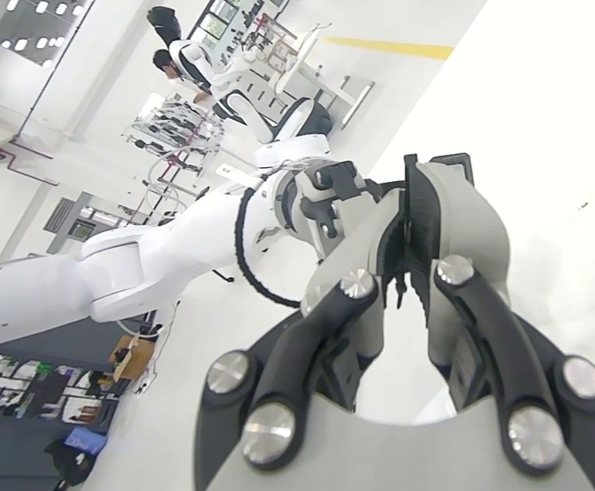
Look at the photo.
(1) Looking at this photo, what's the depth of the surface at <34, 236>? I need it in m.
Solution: Looks like 6.656 meters.
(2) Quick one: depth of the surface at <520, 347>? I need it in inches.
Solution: Its depth is about 2.6 inches.
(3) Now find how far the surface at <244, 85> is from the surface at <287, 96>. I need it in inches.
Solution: Straight line: 14.4 inches.
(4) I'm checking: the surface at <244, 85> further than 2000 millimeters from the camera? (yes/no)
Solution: yes
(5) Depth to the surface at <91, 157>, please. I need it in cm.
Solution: I'd estimate 645.6 centimeters.
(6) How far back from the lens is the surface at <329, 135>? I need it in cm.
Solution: It's 308.9 centimeters away.
